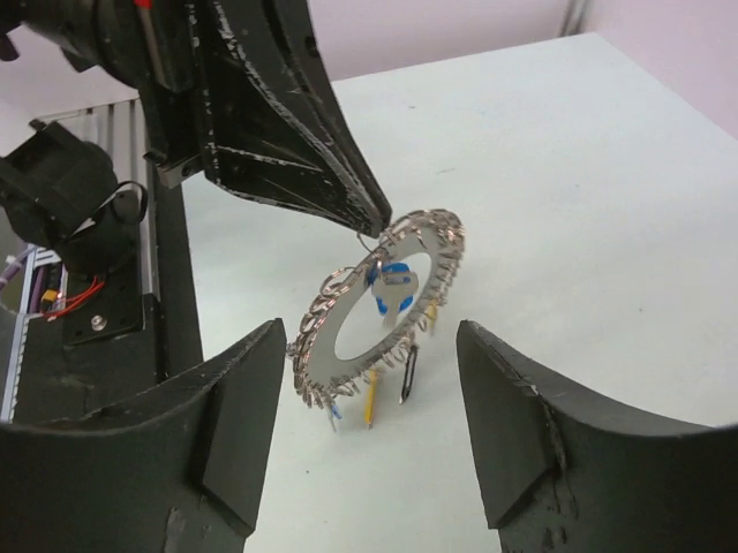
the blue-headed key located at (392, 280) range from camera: 23.5 centimeters
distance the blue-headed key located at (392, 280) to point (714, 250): 42.8 centimeters
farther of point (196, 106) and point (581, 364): point (581, 364)
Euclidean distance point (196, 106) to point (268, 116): 3.0 centimeters
